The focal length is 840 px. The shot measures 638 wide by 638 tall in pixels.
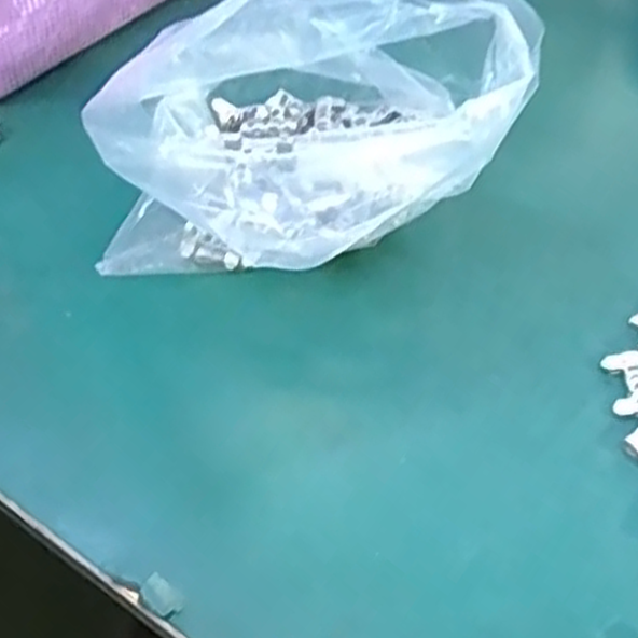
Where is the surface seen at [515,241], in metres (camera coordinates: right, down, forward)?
(0.096, -0.038, 0.412)

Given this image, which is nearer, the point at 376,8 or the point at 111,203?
the point at 376,8

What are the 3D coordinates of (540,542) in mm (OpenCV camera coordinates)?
(82, 83, 311)

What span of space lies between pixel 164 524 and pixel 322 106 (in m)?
0.237

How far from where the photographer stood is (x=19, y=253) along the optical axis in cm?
42.7

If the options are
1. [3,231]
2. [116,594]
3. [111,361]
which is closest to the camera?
[116,594]

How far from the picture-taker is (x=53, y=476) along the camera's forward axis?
13.42 inches

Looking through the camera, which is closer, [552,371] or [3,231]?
[552,371]

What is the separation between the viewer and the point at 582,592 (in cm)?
29.8

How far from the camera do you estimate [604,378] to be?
0.356 m

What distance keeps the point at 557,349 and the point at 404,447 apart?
0.275 ft

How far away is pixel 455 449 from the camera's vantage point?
34.0 cm

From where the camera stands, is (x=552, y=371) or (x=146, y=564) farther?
(x=552, y=371)

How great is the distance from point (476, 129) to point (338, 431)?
0.138 m

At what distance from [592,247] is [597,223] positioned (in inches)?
0.69

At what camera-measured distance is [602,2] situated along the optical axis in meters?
0.563

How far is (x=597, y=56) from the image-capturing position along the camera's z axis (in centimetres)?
52.0

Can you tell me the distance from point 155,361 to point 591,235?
0.716 feet

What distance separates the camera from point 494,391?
0.358 m

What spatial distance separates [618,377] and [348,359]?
115mm

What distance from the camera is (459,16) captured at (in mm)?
366

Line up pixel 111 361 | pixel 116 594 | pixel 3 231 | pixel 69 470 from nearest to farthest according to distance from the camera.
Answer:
1. pixel 116 594
2. pixel 69 470
3. pixel 111 361
4. pixel 3 231

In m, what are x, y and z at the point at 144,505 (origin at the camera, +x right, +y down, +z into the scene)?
(-0.069, 0.074, 0.332)
